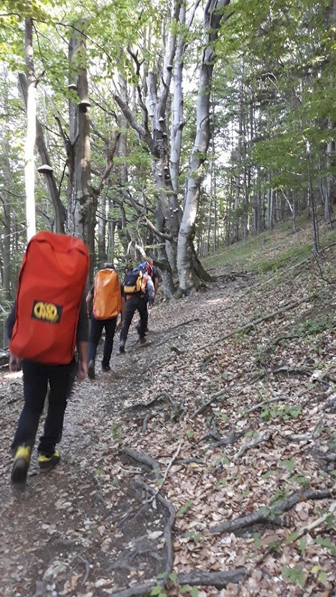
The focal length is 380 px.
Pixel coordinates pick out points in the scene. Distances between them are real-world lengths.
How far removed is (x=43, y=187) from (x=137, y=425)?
15.7 metres

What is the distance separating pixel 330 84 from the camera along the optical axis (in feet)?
26.6

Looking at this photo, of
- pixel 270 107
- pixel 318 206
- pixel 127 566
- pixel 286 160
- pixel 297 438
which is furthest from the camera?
pixel 318 206

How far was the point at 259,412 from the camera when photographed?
422 centimetres

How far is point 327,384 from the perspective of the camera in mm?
4242

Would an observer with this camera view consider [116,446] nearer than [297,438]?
No

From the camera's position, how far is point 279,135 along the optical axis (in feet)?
38.0

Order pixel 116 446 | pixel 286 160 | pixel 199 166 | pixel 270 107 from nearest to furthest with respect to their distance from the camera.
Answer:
pixel 116 446
pixel 286 160
pixel 199 166
pixel 270 107

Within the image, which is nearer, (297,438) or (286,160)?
(297,438)

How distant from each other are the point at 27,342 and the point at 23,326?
14 cm

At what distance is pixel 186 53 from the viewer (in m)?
16.3

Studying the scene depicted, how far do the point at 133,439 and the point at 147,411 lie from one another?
2.37 feet

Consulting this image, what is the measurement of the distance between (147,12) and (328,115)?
6065 millimetres

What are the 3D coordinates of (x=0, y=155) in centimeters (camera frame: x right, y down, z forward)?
(-906, -775, 2034)

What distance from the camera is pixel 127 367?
295 inches

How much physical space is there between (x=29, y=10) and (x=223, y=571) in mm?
7001

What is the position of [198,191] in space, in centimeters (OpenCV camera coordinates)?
(106, -370, 1297)

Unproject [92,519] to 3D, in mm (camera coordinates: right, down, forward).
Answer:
(-623, 1824, 3104)

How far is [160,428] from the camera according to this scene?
4.59 metres

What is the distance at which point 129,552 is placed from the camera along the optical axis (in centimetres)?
271

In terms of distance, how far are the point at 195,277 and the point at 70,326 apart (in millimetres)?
10687

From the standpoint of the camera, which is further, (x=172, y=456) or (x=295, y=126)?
(x=295, y=126)

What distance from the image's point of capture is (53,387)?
11.5 feet
